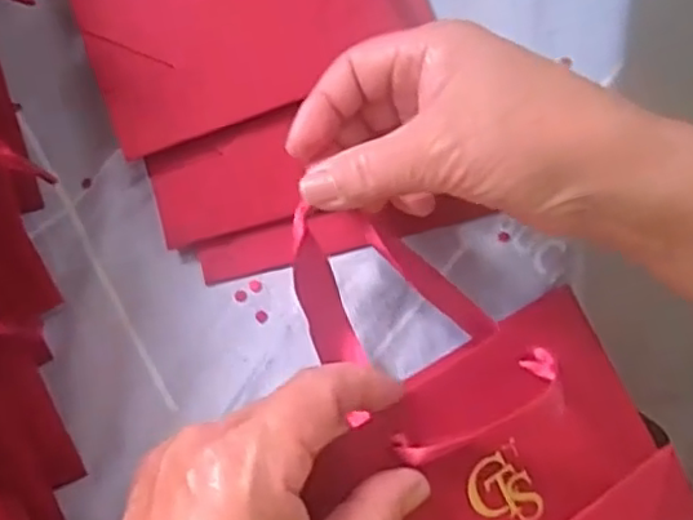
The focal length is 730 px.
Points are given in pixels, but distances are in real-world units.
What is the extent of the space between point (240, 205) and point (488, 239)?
0.361ft

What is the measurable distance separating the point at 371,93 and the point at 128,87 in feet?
0.361

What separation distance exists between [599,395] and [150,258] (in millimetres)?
193

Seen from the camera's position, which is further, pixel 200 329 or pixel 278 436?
pixel 200 329

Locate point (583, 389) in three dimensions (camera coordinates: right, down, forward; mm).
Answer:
(93, 50, 303)

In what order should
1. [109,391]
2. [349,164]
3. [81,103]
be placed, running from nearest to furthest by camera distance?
1. [349,164]
2. [109,391]
3. [81,103]

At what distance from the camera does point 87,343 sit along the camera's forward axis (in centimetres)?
29.9

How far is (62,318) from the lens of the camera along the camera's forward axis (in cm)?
30.1

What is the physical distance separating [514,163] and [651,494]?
14.6cm

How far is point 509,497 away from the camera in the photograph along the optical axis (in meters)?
0.286

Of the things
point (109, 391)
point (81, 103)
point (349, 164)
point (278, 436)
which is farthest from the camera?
point (81, 103)

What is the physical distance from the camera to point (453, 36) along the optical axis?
0.259 meters

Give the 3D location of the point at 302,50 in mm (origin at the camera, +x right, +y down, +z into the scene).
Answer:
(-21, -97, 326)

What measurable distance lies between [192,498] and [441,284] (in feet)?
0.421

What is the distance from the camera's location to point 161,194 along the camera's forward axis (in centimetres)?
31.0

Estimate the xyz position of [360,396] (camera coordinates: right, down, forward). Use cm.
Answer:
(0.4, 4.5, 25.4)

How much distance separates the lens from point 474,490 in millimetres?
282

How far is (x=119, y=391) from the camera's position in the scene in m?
0.293

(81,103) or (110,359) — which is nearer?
(110,359)

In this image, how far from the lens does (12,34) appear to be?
1.133ft

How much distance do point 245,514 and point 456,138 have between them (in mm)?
132

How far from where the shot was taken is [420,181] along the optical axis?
0.251m
